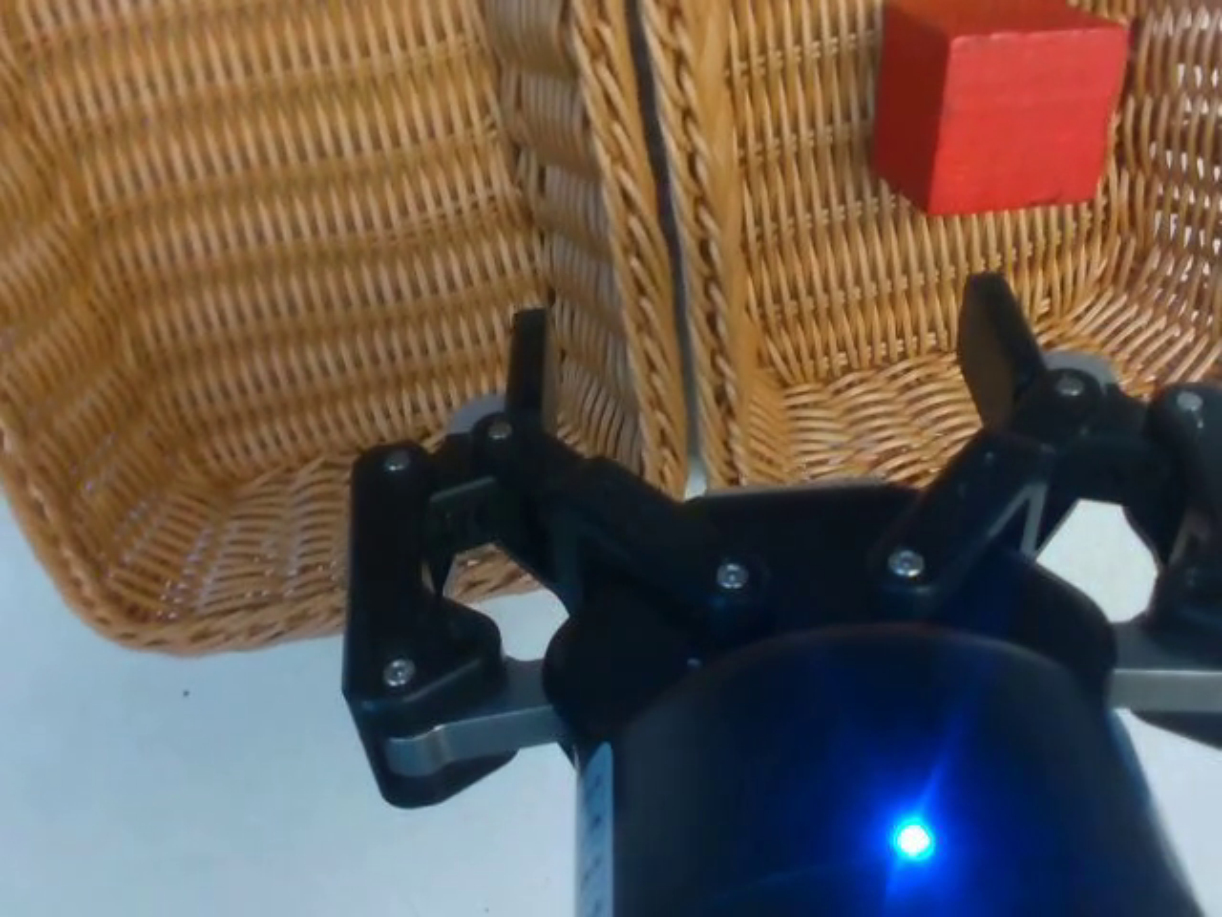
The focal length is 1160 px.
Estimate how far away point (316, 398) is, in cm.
39.6
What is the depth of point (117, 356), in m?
0.372
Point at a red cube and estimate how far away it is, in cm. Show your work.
Pixel: (997, 100)
Edge pixels: (875, 107), (1116, 107)
Apparent size = 1116 - 875 = 241 px
Physical size ≈ 6.9 cm
Distance = focal length · physical size / apparent size = 1160 · 6.9 / 241 = 33.2 cm
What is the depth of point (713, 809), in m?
0.109
